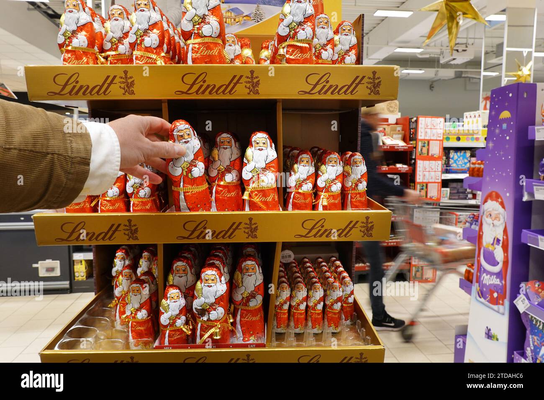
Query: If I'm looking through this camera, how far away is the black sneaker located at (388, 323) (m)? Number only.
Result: 3.92
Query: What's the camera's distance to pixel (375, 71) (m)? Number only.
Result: 1.93
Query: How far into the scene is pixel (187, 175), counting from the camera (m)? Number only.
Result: 1.96
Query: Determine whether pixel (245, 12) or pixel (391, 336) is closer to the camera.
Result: pixel (245, 12)
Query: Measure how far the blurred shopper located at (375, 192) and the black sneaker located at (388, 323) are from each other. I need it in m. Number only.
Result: 1.09
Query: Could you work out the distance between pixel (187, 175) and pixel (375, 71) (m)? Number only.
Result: 0.83
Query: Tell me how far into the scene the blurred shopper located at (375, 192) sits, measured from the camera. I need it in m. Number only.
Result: 3.53
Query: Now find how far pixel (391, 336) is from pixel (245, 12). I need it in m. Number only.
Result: 2.55
